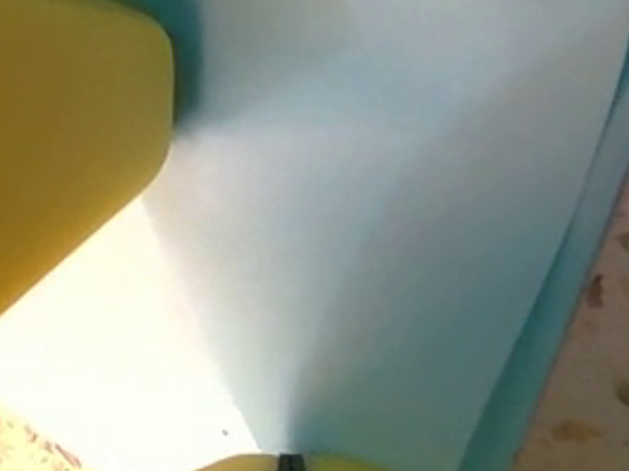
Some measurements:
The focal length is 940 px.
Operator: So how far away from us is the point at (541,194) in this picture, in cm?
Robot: 7.7
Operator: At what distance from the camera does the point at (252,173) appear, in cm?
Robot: 9.2
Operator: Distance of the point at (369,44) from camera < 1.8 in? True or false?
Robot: False
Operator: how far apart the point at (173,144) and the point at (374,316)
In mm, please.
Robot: 27
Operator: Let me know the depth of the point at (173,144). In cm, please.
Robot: 9.5
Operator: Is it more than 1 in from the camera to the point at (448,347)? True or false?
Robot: True
